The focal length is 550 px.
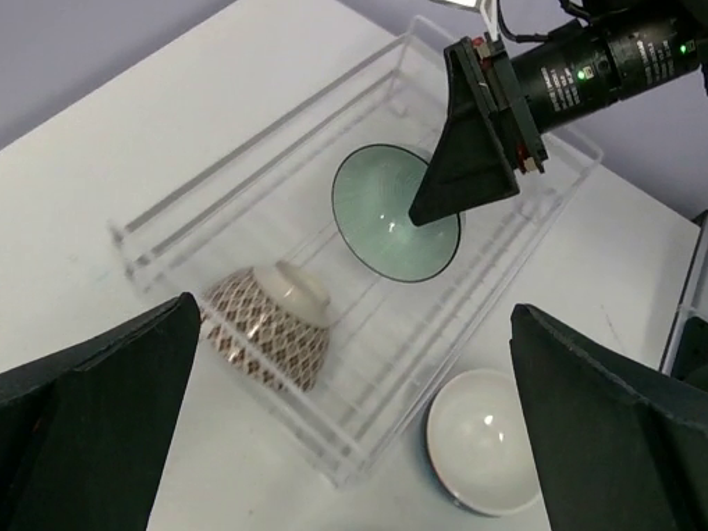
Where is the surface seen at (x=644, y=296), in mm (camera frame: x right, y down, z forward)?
(349, 38, 639)

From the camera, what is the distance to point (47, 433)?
0.279ft

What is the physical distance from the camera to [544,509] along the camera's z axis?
494 mm

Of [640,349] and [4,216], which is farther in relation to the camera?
[640,349]

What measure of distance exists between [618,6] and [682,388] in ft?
0.957

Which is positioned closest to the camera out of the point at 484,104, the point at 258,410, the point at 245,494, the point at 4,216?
the point at 484,104

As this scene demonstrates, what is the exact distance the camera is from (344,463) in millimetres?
476

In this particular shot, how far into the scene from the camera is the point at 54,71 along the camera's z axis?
0.570 metres

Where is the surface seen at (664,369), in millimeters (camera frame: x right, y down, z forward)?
(346, 115, 593)

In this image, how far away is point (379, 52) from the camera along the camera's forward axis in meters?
0.719

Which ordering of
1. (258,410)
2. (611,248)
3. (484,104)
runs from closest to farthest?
(484,104)
(258,410)
(611,248)

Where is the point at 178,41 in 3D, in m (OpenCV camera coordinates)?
(-0.221, -0.284, 0.683)

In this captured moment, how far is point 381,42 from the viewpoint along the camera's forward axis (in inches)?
29.97

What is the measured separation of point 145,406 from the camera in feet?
0.389

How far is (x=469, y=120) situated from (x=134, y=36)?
47.8 cm

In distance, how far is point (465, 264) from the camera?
607mm

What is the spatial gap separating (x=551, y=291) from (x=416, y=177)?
0.302 meters

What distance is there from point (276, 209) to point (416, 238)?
25.3cm

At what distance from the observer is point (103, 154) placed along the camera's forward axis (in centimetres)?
58.1

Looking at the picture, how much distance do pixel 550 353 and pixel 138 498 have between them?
9.2cm

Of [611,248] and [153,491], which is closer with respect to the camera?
[153,491]

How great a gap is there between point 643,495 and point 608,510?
0.014 metres

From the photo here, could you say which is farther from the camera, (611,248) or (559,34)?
(611,248)
